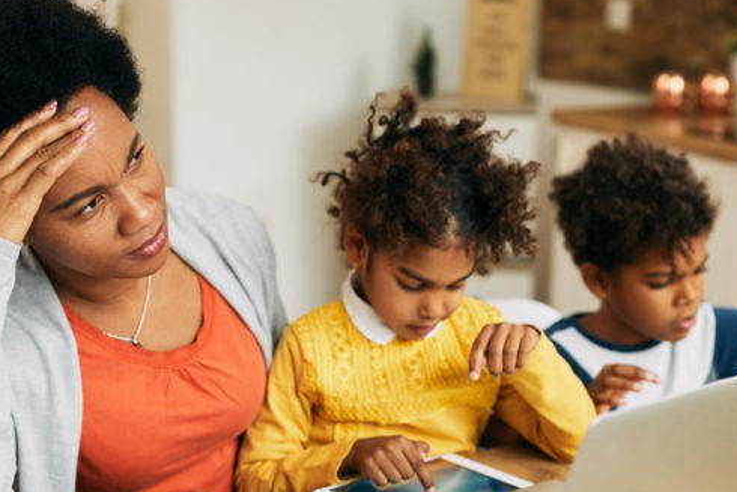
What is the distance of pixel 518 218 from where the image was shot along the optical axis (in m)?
1.60

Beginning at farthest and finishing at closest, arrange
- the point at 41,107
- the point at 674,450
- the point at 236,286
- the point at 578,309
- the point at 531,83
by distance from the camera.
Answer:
the point at 531,83 → the point at 578,309 → the point at 236,286 → the point at 41,107 → the point at 674,450

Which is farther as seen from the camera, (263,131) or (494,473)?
(263,131)

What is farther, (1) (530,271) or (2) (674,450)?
(1) (530,271)

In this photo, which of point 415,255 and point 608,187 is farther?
point 608,187

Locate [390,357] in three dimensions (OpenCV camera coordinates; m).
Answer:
(0.03, 0.14, 1.61)

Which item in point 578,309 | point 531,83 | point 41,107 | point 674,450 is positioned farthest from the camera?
point 531,83

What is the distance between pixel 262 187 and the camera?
4456 mm

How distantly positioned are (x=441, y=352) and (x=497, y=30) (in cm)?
306

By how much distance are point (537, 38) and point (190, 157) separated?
1.49 metres

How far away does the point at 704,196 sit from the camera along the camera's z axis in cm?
188

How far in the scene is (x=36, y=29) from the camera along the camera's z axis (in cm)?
141

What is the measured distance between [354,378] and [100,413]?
12.9 inches

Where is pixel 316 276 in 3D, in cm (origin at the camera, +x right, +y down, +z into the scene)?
(-19, 11, 464)

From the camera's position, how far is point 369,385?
160 centimetres

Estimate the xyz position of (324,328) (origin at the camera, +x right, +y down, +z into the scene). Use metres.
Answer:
(-0.06, 0.10, 1.61)

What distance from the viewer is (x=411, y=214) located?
1.52m

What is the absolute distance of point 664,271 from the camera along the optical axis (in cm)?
178

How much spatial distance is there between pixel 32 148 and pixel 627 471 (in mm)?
701

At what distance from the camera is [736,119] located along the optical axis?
3.98m

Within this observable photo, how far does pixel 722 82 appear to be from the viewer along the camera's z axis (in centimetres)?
396

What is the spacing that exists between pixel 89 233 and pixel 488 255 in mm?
519

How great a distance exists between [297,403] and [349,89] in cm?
310
